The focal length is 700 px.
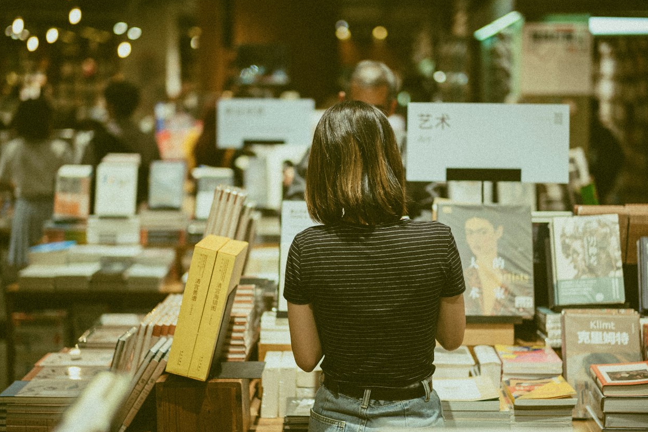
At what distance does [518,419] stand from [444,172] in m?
1.03

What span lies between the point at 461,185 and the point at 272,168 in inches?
65.3

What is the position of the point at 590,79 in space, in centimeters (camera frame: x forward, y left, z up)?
(641, -243, 124)

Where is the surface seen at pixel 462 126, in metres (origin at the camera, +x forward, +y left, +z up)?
(2.83, -0.56, 0.36)

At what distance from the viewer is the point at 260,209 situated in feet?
15.7

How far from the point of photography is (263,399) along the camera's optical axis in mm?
2387

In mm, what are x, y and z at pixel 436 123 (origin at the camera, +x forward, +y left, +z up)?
(2829, -455, 372)

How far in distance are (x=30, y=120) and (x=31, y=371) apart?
3.28 meters

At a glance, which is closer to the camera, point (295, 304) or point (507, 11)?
point (295, 304)

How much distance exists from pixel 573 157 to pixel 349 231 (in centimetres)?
237

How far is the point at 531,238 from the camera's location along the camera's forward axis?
2.68m

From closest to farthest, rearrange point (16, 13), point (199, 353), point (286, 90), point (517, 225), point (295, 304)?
point (295, 304) → point (199, 353) → point (517, 225) → point (286, 90) → point (16, 13)

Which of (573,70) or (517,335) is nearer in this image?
(517,335)

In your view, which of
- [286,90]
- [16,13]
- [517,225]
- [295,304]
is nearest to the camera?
[295,304]

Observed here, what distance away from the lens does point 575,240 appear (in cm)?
267

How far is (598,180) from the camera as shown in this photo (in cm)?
544

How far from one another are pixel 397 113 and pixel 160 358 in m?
4.19

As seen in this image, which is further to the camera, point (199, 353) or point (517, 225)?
point (517, 225)

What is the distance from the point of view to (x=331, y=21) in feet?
35.5

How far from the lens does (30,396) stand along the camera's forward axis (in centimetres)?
223

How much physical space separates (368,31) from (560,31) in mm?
14783

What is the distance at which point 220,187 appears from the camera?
244 cm

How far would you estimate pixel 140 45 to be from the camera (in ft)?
51.6
